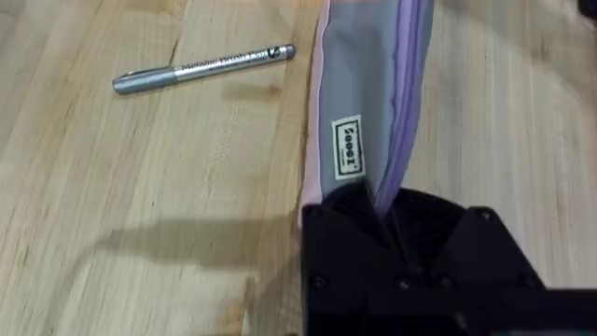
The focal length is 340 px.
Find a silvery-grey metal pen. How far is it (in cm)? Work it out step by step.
Position in the image: (140, 80)
Edge pixels: (113, 86), (294, 52)
Size in pixels = sqrt((294 - 113)^2 + (86 - 52)^2) = 184 px
True size ≈ 14.2 cm
Depth = focal length * true size / size in pixels = 340 * 14.2 / 184 = 26.2 cm
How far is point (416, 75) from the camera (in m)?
0.179
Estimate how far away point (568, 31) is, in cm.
34.6
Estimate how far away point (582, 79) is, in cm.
33.3
